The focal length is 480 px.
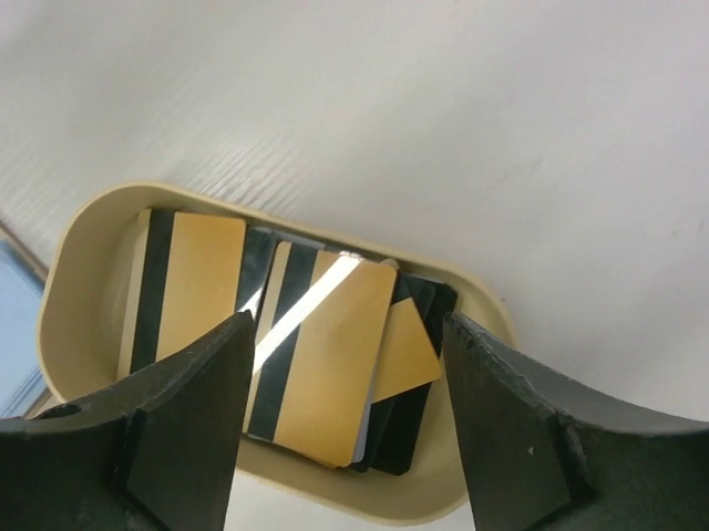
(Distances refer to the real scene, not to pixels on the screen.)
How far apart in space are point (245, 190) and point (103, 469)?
18.2 centimetres

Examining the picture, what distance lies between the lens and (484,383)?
104 mm

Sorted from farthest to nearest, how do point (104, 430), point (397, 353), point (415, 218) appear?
point (415, 218) → point (397, 353) → point (104, 430)

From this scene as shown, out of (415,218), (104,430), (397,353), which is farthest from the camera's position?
(415,218)

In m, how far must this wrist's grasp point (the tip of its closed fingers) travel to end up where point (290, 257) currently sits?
0.065

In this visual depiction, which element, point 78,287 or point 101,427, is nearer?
point 101,427

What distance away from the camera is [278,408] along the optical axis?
20.4 centimetres

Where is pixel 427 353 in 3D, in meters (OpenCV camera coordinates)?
(0.030, 0.037, 0.201)

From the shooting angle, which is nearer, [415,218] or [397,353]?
[397,353]

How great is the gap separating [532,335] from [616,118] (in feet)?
0.346

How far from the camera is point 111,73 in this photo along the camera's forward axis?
238 millimetres

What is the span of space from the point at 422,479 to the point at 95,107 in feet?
0.771

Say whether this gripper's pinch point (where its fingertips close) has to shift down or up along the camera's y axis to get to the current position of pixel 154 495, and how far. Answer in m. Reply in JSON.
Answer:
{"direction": "down", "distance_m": 0.019}

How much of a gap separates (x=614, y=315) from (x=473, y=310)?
0.066 m

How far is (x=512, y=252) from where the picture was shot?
219mm

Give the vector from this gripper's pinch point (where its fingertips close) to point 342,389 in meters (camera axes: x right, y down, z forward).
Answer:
(-0.003, 0.035, 0.052)

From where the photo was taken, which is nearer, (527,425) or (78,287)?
(527,425)

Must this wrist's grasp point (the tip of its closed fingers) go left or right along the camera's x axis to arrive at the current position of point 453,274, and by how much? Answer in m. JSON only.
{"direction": "right", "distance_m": 0.041}

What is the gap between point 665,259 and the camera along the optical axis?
0.213 m

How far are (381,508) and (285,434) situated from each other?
1.94 inches

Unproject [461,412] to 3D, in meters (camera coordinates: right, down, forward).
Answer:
(0.028, 0.039, 0.126)

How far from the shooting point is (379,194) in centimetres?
22.5

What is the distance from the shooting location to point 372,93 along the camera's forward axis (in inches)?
8.91

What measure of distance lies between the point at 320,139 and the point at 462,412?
14.9cm

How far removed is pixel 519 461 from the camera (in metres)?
0.084

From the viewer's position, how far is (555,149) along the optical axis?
8.59 inches

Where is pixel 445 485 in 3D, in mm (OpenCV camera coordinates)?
(36, 87, 189)
